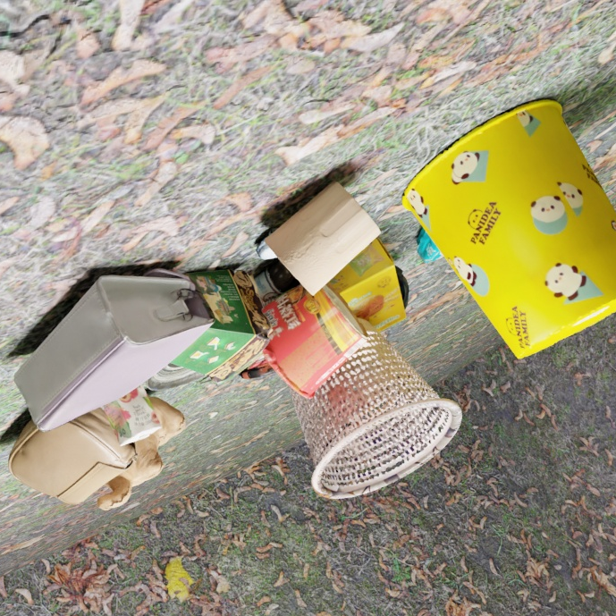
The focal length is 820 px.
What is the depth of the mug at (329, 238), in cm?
93.5
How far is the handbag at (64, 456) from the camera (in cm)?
120.2
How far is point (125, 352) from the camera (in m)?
0.87
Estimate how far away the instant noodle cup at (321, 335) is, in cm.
105.8
